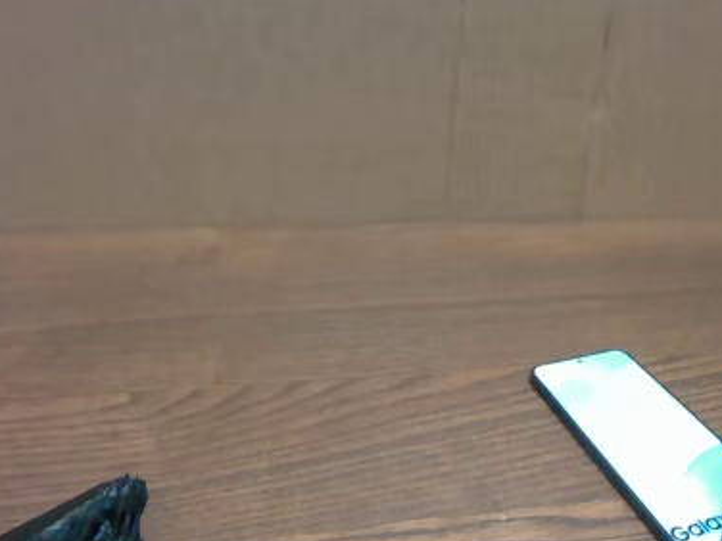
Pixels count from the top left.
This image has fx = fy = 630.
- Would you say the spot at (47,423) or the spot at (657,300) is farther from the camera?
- The spot at (657,300) is more distant.
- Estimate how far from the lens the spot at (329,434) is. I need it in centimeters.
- The depth is 35.9 centimeters.
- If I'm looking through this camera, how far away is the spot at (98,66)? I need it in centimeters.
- Close to 56.6 centimeters.
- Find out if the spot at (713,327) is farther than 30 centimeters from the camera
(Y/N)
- Y.
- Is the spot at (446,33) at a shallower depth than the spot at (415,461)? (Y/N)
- N.
